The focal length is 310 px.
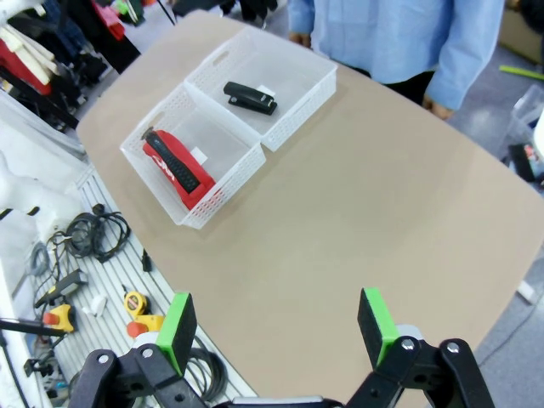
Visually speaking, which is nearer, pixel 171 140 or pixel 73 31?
pixel 171 140

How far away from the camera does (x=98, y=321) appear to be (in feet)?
2.49

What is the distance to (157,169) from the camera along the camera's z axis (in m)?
0.67

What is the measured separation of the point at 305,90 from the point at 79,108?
285.3 centimetres

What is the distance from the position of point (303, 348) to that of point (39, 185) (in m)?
0.88

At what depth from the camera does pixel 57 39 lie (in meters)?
1.63

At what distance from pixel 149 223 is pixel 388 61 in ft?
2.05

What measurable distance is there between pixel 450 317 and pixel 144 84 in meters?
0.96

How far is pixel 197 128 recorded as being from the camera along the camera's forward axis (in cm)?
69.1

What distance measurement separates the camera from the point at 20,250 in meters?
1.78

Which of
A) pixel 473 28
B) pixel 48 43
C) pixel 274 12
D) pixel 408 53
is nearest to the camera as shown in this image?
pixel 473 28

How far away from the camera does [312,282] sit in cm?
50.0

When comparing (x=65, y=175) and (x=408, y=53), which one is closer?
(x=408, y=53)

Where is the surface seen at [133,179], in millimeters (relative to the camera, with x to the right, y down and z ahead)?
(-338, -76, 703)

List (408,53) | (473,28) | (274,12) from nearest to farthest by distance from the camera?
(473,28) → (408,53) → (274,12)

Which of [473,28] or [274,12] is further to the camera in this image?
[274,12]

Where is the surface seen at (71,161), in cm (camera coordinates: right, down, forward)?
(-146.5, -35.7, 191.2)

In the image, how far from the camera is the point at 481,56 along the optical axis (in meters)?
0.43

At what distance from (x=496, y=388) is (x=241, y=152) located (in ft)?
4.79

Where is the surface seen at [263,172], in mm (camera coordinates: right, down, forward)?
(-18, -75, 600)

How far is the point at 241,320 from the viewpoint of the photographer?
1.682 feet

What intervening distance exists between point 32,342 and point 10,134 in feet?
4.38

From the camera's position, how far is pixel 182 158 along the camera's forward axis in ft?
1.95
